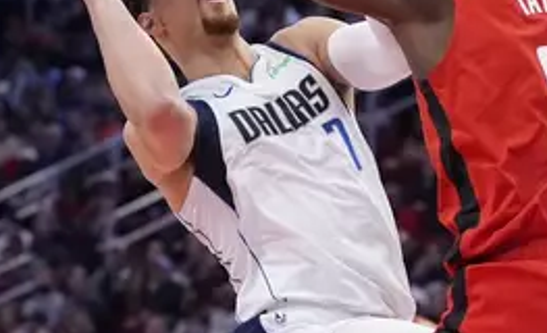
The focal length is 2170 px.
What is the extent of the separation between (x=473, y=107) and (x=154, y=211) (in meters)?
14.5

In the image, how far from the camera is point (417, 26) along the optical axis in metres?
4.71

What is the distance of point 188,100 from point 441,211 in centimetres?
121

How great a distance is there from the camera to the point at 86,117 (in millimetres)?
21053

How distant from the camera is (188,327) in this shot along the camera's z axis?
16.3 metres

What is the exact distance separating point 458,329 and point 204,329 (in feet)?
38.0

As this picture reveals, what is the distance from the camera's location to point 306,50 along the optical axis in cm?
591

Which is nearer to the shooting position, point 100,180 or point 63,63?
point 100,180

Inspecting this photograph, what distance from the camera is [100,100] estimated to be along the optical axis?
70.2 feet

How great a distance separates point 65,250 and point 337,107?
12.9m

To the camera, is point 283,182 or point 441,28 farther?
point 283,182

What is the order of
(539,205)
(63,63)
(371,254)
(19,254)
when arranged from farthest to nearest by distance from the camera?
(63,63)
(19,254)
(371,254)
(539,205)

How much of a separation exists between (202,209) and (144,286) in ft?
38.2

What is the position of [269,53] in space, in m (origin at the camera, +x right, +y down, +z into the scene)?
(-0.01, -0.31, 5.97)

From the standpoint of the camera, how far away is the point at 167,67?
5.56 meters

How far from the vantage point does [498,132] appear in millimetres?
4612

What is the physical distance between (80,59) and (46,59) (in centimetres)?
36

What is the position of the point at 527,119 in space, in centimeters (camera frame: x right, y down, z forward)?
(54, -10, 460)

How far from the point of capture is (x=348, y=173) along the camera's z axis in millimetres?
5724

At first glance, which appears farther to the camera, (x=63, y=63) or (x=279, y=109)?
(x=63, y=63)

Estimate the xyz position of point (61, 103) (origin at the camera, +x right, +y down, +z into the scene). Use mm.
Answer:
(-2106, -633, 21694)

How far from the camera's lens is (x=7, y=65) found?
909 inches

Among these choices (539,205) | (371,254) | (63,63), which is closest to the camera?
(539,205)
